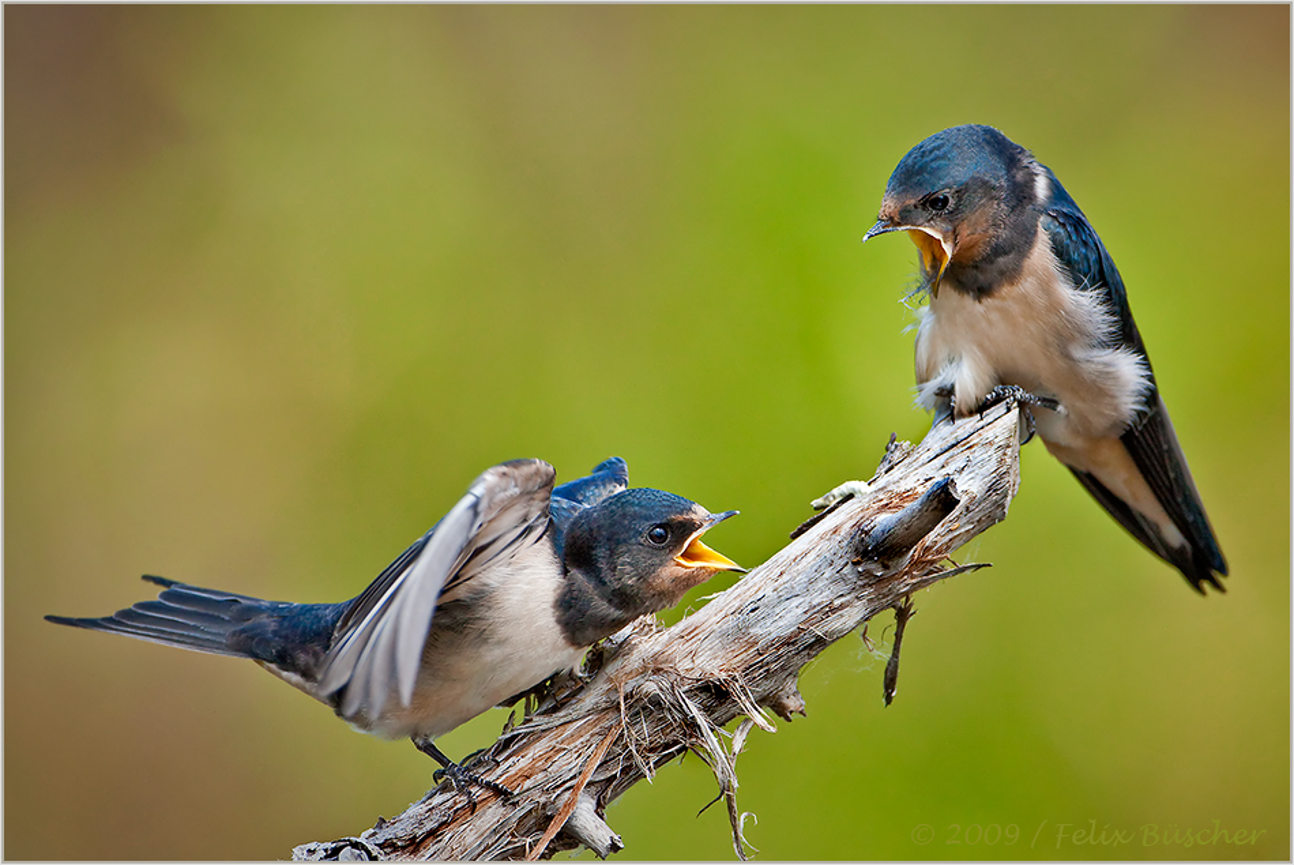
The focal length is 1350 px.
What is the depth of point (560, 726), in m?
0.27
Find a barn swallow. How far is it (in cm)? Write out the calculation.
Location: (459, 605)
Endpoints: (56, 621), (732, 512)
Size in pixels = √((732 − 56)² + (621 − 512)²) = 685 px
Physical size ≈ 14.3 cm
Distance from the camera = focal length × physical size ÷ size in pixels = 1350 × 14.3 ÷ 685 = 28.2 cm
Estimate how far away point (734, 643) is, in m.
0.27
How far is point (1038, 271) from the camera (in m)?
0.32
